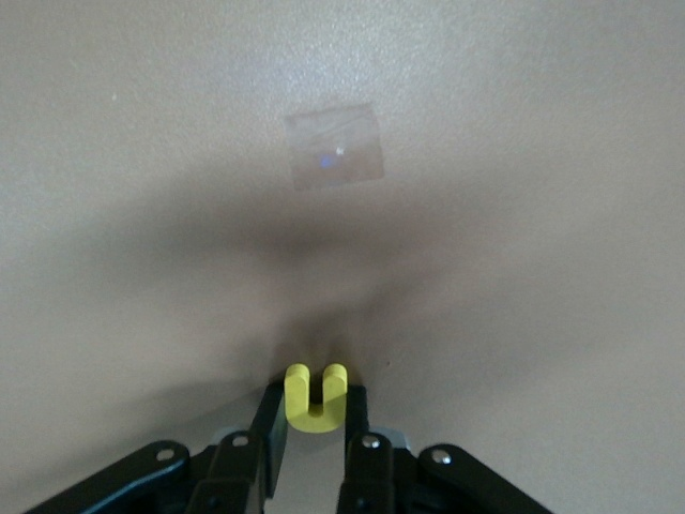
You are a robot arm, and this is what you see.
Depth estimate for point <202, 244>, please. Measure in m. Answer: 0.143
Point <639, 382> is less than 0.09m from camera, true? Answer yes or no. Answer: No.
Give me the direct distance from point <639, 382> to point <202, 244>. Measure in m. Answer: 0.172
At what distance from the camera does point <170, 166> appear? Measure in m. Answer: 0.136
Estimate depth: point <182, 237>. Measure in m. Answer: 0.143
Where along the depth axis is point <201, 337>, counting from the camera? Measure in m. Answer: 0.153
